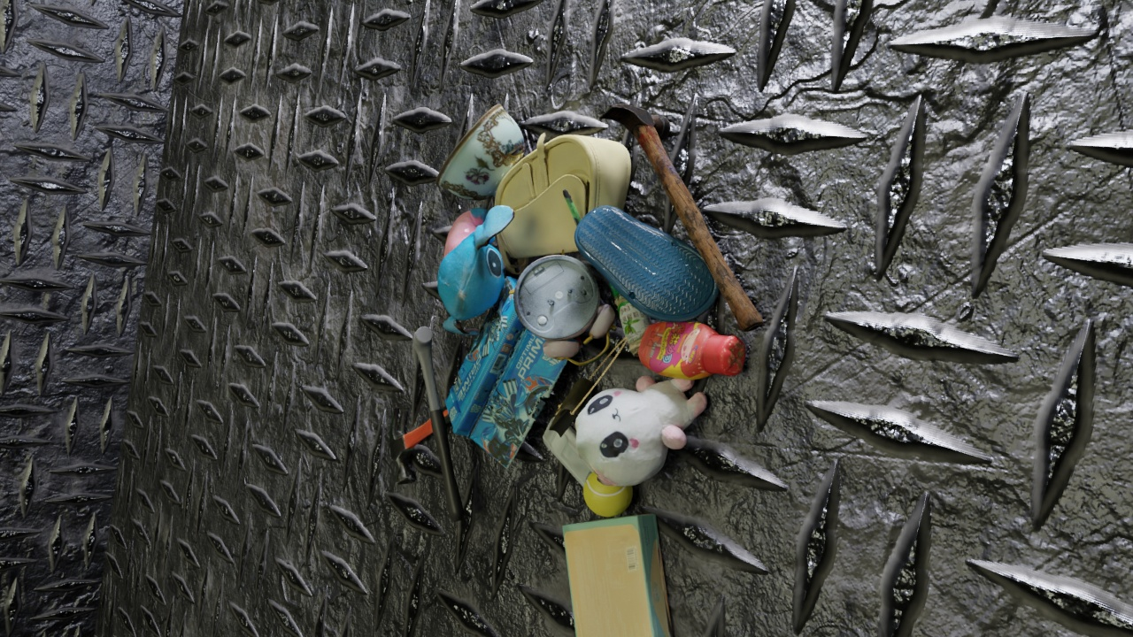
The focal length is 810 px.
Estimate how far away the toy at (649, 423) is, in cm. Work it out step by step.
Opposite edges: (579, 413), (702, 412)
Actual size: about 15.7 cm
Apparent size = sqrt((702 - 579)^2 + (413 - 412)^2) = 123 px
Depth = focal length * actual size / apparent size = 810 * 15.7 / 123 = 103.4 cm
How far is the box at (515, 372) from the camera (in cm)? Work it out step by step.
Opposite edges: (510, 277), (505, 467)
Actual size: about 28.4 cm
Apparent size = sqrt((510 - 505)^2 + (467 - 277)^2) = 190 px
Depth = focal length * actual size / apparent size = 810 * 28.4 / 190 = 121.1 cm
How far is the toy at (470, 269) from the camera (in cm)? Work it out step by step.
Opposite edges: (477, 209), (460, 333)
Actual size: about 18.6 cm
Apparent size = sqrt((477 - 460)^2 + (333 - 209)^2) = 125 px
Depth = focal length * actual size / apparent size = 810 * 18.6 / 125 = 120.5 cm
